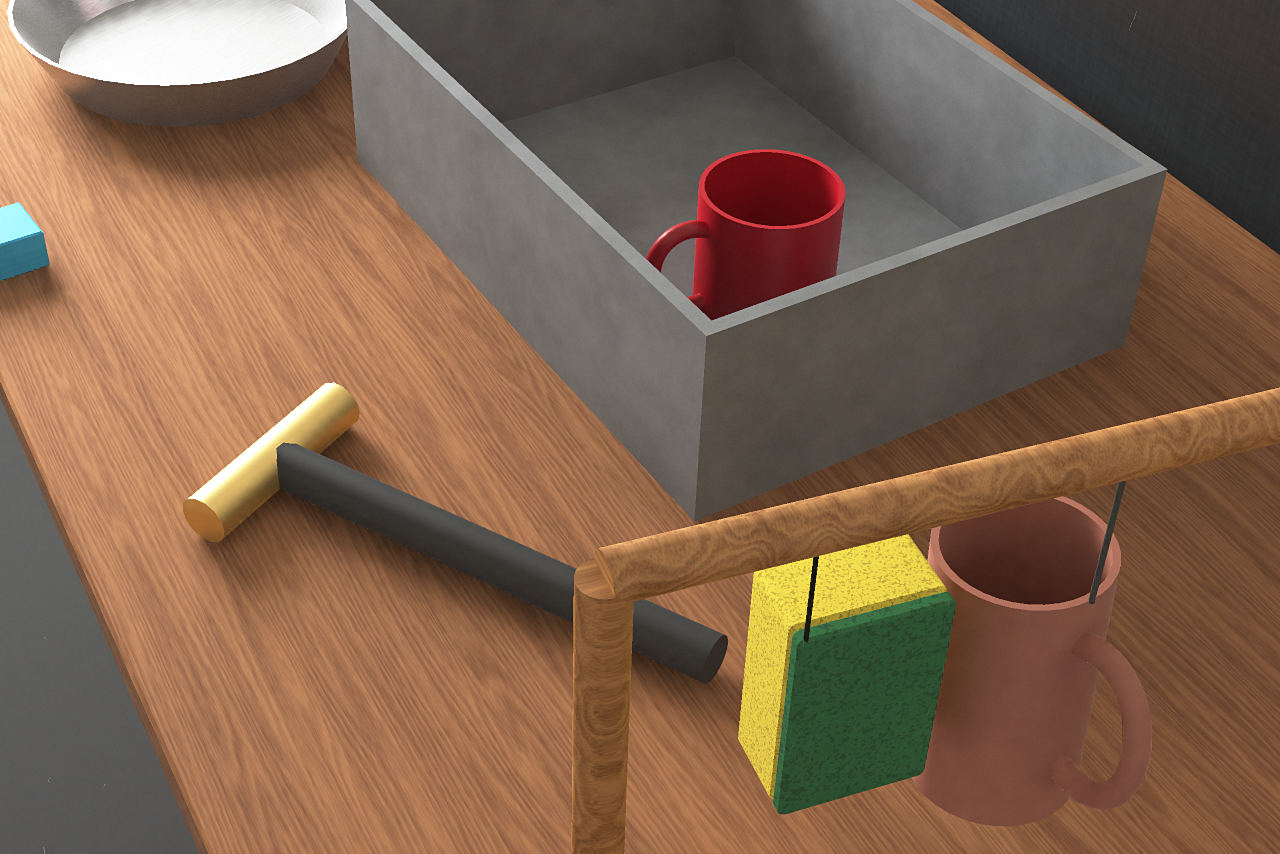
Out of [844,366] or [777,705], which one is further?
[844,366]

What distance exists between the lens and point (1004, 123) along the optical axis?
1110 millimetres

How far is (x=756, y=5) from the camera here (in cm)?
129.6

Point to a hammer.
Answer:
(420, 527)

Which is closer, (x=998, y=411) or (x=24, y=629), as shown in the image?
(x=998, y=411)

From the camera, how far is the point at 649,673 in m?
0.888

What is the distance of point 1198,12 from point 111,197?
28.59 inches

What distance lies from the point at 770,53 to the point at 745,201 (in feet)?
0.799

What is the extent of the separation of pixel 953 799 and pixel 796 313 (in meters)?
0.288

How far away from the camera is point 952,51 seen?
1.129 meters

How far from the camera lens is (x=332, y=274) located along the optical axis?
112.7 cm

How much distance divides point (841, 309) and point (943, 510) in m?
0.368

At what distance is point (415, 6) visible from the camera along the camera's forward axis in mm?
1171

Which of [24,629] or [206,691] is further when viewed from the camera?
[24,629]

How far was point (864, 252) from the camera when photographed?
115.6 cm

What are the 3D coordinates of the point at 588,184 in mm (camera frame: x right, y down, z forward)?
(-33, -155, 1206)

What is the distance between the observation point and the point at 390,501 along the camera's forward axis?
937 mm

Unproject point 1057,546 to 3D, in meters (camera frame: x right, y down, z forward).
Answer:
(0.156, 0.045, 0.705)
